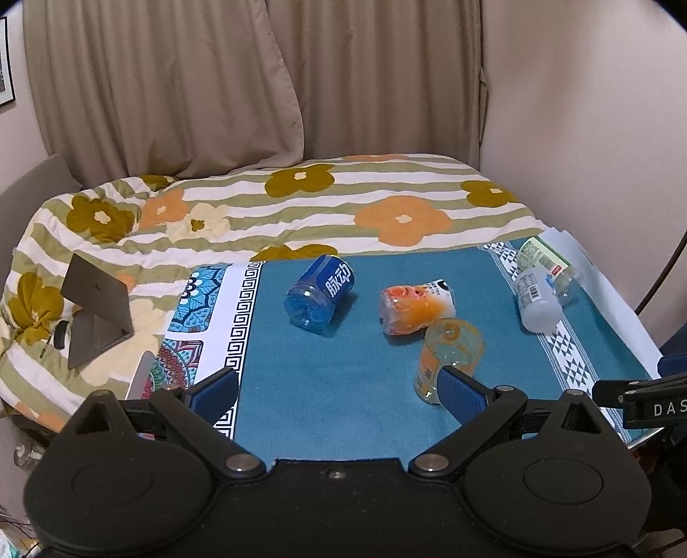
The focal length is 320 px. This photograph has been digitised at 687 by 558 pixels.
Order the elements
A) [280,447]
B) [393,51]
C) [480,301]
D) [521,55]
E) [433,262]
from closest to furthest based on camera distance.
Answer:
[280,447]
[480,301]
[433,262]
[521,55]
[393,51]

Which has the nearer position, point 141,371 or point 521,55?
point 141,371

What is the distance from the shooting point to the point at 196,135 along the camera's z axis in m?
1.253

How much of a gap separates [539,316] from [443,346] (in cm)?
17.7

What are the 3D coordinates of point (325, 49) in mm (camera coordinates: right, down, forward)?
(-49, -1065, 1067)

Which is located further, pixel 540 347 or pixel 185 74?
pixel 185 74

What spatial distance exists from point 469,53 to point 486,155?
52.1cm

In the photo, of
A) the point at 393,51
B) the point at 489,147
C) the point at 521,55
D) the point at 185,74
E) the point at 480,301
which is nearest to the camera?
the point at 480,301

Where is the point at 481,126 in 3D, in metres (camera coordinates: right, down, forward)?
(0.700, -0.828, 1.272)

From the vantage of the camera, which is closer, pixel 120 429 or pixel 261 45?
pixel 120 429

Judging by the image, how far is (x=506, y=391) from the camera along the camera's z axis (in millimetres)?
93

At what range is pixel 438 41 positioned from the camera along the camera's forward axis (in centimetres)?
106.0

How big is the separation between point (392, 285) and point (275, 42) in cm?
115.0

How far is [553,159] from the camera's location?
88.3 centimetres

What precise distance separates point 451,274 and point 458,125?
1.287 m

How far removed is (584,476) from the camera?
0.146 feet

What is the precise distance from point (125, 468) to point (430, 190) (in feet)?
3.812

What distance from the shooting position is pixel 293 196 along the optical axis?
3.528 feet

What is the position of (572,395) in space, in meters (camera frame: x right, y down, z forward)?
(0.080, 0.033, 0.083)

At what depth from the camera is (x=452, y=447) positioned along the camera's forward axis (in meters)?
0.066

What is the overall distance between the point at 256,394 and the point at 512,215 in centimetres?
91.6

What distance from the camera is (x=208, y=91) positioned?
1.100 meters

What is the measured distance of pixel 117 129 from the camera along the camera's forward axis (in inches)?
44.47
